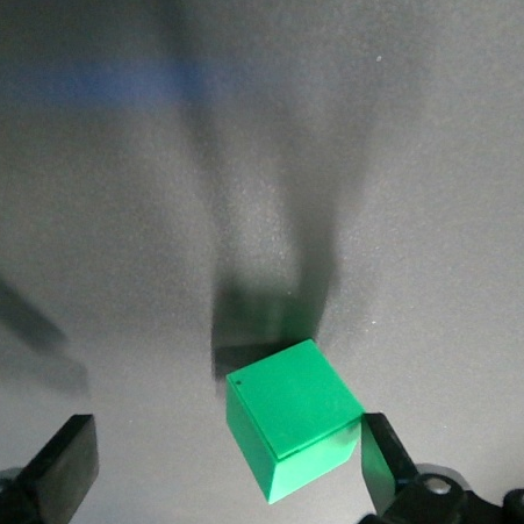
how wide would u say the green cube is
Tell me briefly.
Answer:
The green cube: about 4.4 cm.
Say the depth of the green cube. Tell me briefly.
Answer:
That's 14.4 cm.
